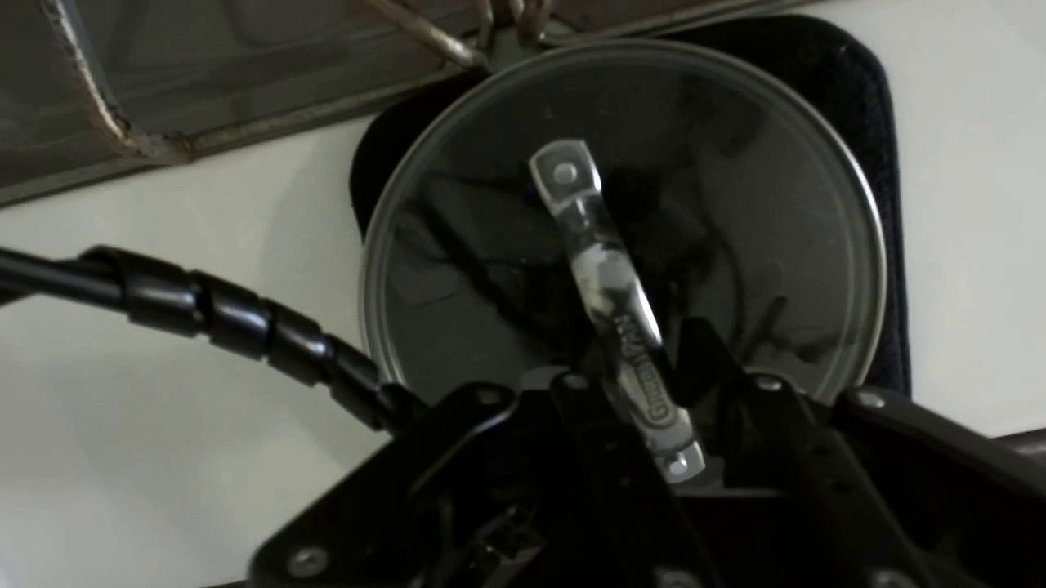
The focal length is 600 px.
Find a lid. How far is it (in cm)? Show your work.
Location: (739, 198)
Opposite edges: (372, 221), (877, 220)
Apparent span = sqrt((877 - 372)^2 + (221 - 220)^2) = 505 px
Real span ≈ 16.3 cm
Depth = focal length * real span / apparent span = 600 * 16.3 / 505 = 19.4 cm
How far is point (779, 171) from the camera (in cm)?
18.6
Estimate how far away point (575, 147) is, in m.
0.180
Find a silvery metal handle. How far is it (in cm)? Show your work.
Location: (565, 172)
Opposite edges: (591, 320), (647, 300)
Apparent span = sqrt((647 - 591)^2 + (320 - 300)^2) = 59 px
Real span ≈ 1.7 cm
Depth = focal length * real span / apparent span = 600 * 1.7 / 59 = 17.3 cm
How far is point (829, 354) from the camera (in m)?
0.199
